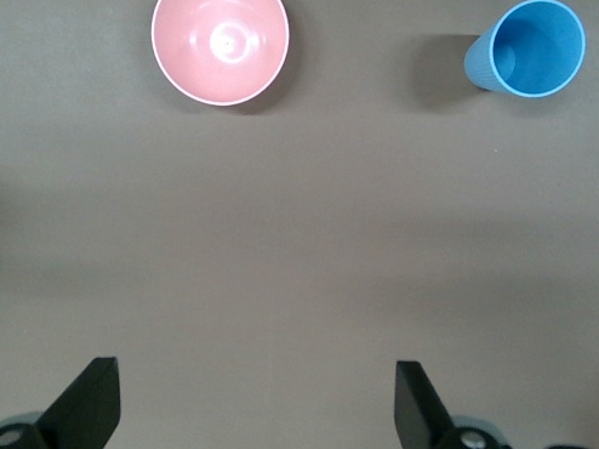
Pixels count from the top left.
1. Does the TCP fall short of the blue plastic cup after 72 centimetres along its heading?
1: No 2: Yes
1
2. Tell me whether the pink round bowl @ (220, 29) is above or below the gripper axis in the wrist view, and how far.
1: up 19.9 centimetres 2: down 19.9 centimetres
1
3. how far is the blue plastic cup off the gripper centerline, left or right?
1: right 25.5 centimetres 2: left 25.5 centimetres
1
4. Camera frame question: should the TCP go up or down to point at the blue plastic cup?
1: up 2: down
1
